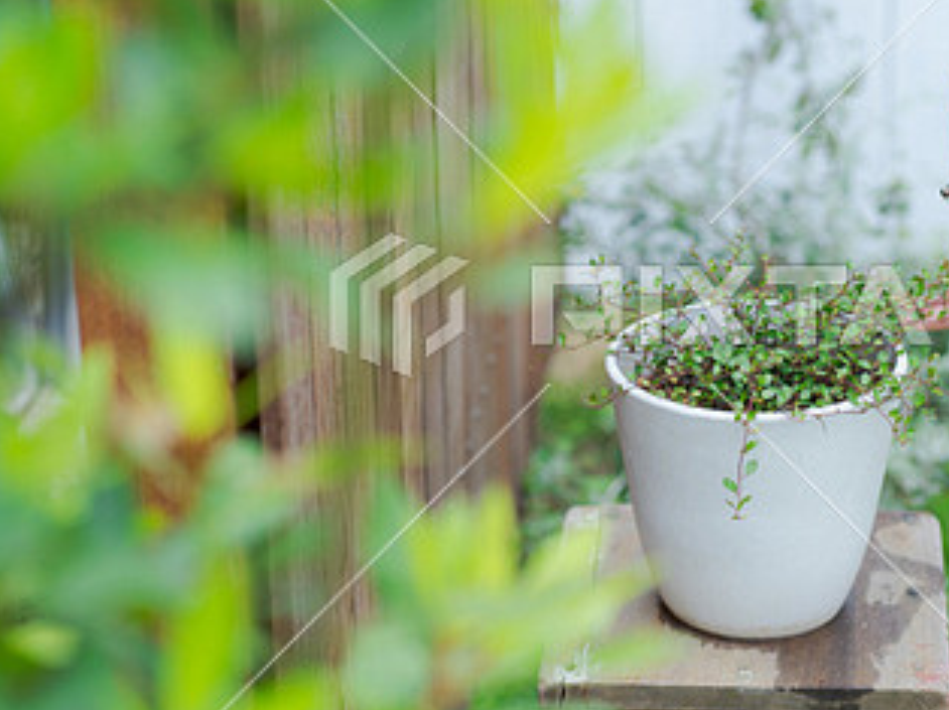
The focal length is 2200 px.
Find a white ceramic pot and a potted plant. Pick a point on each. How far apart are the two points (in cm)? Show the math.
White ceramic pot: pixel (778, 521), depth ≈ 179.2 cm
Potted plant: pixel (769, 436), depth ≈ 174.7 cm
Offset across the image ≈ 7.2 cm
Depth offset = 179.2 - 174.7 = 4.5 cm
Total distance = sqrt(offset across the image^2 + depth offset^2) = sqrt(7.2^2 + 4.5^2) = 8.5 cm
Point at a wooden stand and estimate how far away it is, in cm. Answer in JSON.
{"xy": [793, 675], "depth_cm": 182.3}
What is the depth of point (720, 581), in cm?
182.3
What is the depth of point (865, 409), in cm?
176.5
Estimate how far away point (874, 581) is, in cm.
196.6
